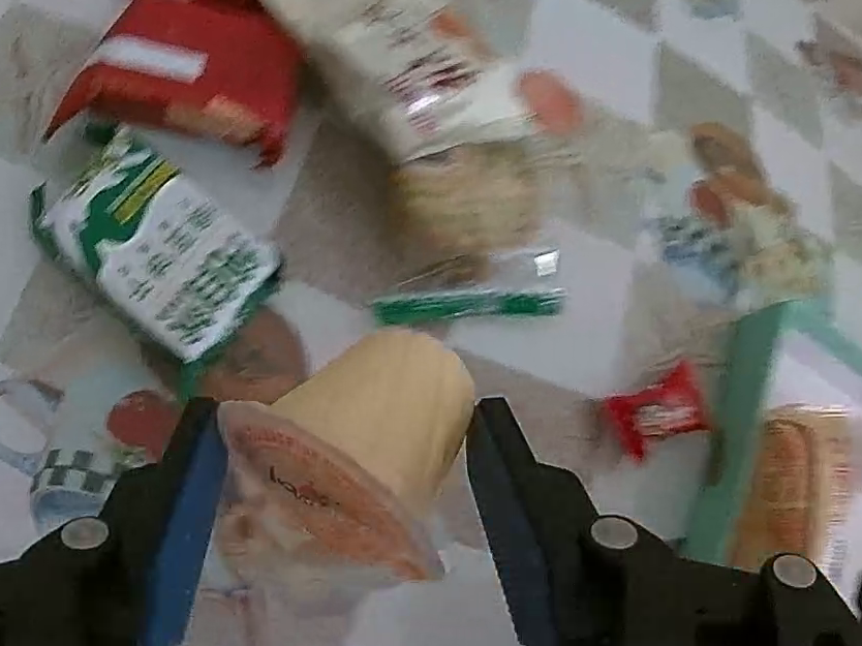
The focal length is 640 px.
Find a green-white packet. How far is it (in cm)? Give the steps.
Pixel: (134, 224)
Endpoints: (105, 297), (206, 195)
Size in the image = √((206 − 105)² + (297 − 195)²) = 144 px
True size ≈ 4.1 cm
Depth = focal length × true size / size in the image = 640 × 4.1 / 144 = 18.2 cm
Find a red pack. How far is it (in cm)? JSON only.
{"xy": [663, 410], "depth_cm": 19.6}
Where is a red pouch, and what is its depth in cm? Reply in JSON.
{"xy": [180, 65], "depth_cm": 18.9}
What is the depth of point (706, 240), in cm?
24.3
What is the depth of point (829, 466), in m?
0.174
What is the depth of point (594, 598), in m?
0.064
